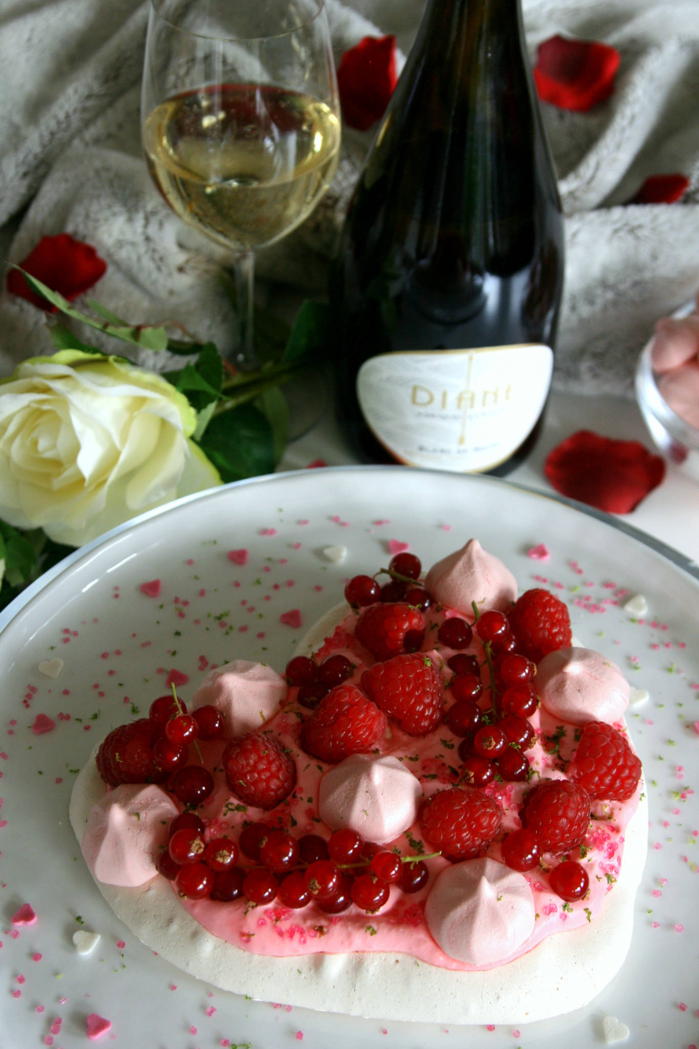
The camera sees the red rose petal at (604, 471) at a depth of 23 inches.
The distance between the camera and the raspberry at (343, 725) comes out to 16 inches.
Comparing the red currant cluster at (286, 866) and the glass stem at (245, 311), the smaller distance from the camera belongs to the red currant cluster.
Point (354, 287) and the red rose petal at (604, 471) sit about 5 inches from each other.
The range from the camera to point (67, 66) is 22 inches.
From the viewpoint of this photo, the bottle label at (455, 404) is 20 inches away.
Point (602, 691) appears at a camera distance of 16 inches.
